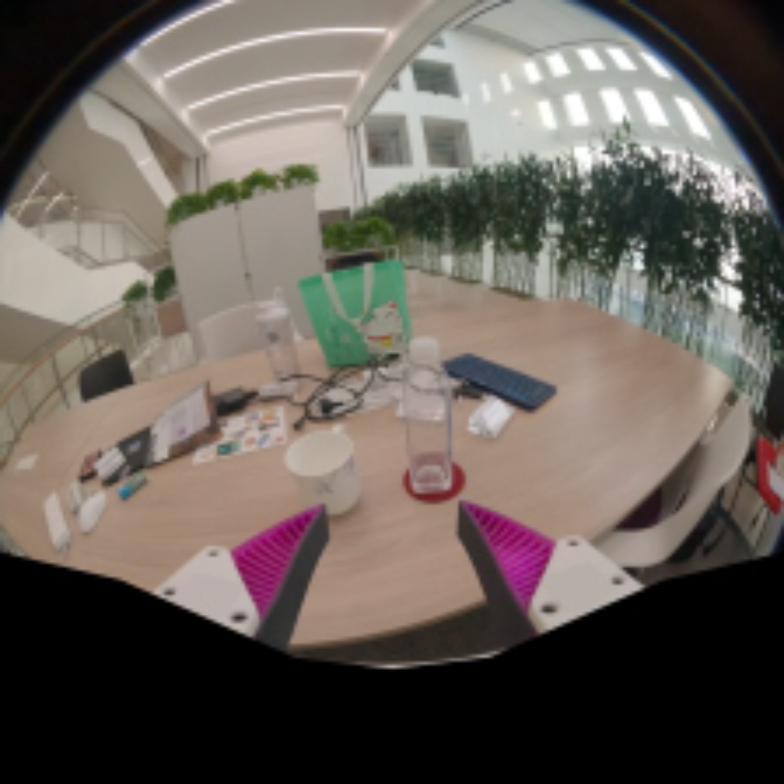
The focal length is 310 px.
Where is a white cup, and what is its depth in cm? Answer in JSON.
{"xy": [323, 470], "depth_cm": 36.8}
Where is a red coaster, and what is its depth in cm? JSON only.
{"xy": [435, 498], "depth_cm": 40.1}
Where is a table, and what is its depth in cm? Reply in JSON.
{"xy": [596, 439], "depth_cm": 45.4}
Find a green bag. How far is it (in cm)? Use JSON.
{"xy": [355, 316], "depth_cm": 75.9}
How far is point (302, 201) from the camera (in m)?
2.494
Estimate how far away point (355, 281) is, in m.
0.720
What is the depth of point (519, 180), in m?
2.261
